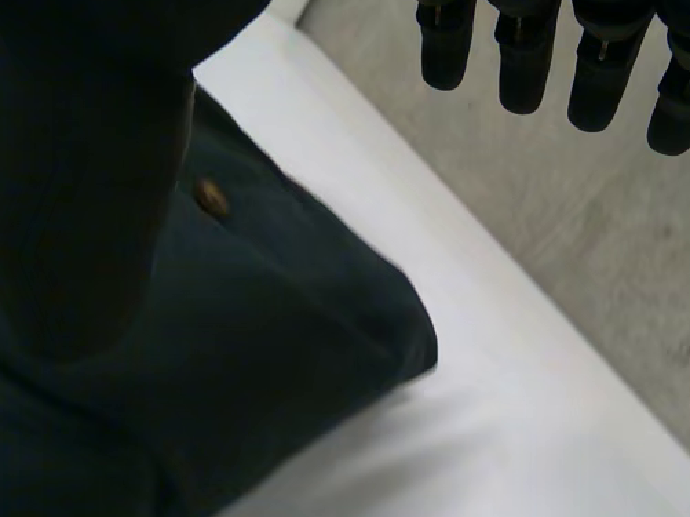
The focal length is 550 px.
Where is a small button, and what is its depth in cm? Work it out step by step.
Position in the image: (211, 199)
Edges: (195, 183), (227, 214)
Apparent size = sqrt((227 - 195)**2 + (214 - 183)**2) = 45 px
True size ~ 1.6 cm
Depth = focal length * true size / apparent size = 550 * 1.6 / 45 = 19.6 cm
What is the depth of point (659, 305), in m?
0.61
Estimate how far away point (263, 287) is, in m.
0.18
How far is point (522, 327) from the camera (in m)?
0.54
